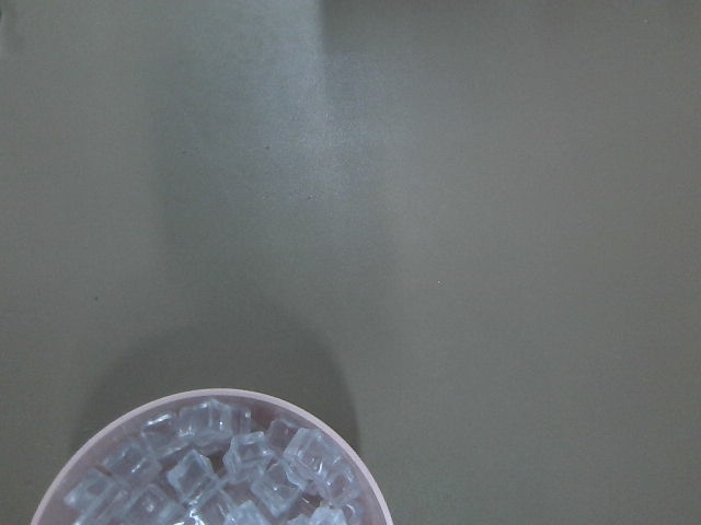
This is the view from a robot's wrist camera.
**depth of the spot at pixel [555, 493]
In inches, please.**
14.4

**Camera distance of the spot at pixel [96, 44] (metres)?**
0.409

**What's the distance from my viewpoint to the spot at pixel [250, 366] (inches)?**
14.6

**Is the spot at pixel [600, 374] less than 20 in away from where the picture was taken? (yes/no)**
yes

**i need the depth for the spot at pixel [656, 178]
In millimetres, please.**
412

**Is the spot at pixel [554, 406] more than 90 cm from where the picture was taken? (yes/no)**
no

